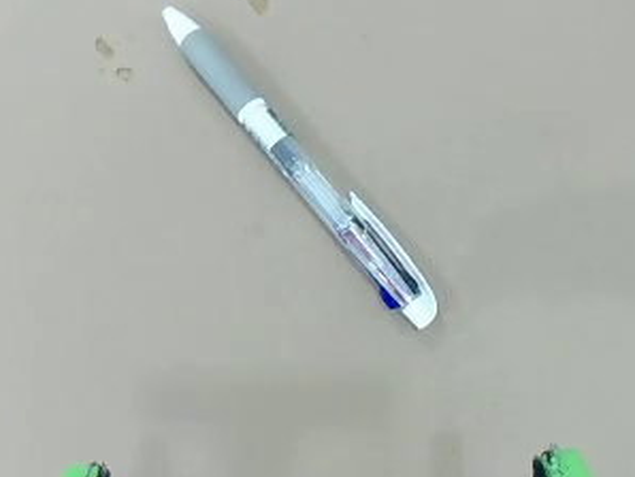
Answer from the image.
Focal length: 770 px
> Next, the distance between the spot at pixel 318,201 and the spot at pixel 495,45. I need it in millimetres.
81 millimetres.
> The spot at pixel 369,354 is how far from the camera (millimetres)?
242 millimetres.
> How far back from the lens is the spot at pixel 318,201 (millimetres)?
244 millimetres.
> distance camera the spot at pixel 318,45
I need it in millimetres.
260 millimetres.
> I need to know: is the spot at pixel 495,45 over 470 millimetres from the camera?
No.
> Length of the straight line joining the spot at pixel 591,271 and the spot at pixel 128,471 (millimetres)?
166 millimetres.
> So how far is the spot at pixel 318,45 from the spot at pixel 363,322 (millimetres)?
95 millimetres.
